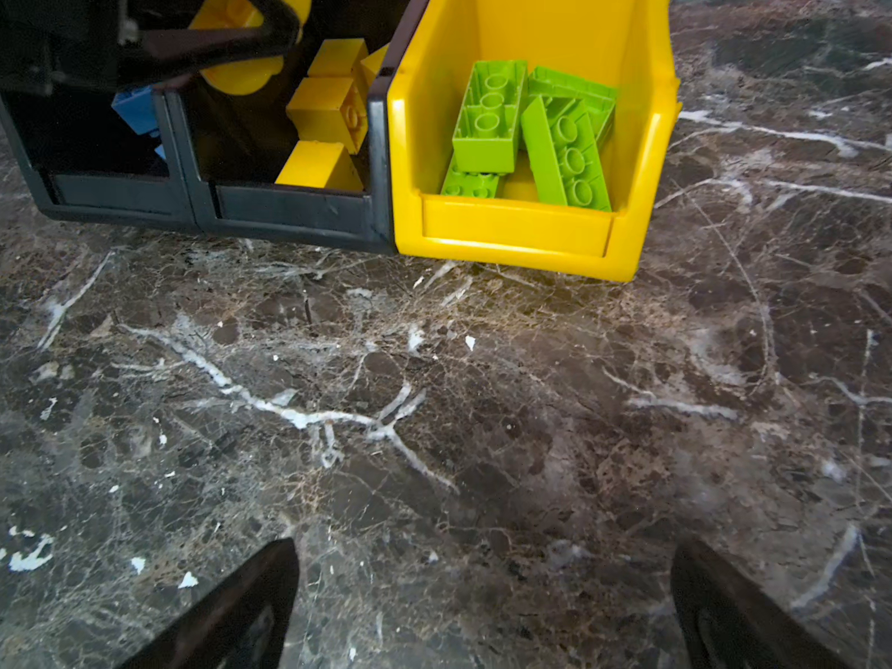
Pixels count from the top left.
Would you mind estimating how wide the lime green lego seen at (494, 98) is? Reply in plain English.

About 3.2 cm, judging by the image.

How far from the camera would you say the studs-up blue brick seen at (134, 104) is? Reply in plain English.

Somewhere near 24.5 cm.

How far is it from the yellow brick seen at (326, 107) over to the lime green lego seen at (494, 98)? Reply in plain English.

Roughly 11.4 cm in a straight line.

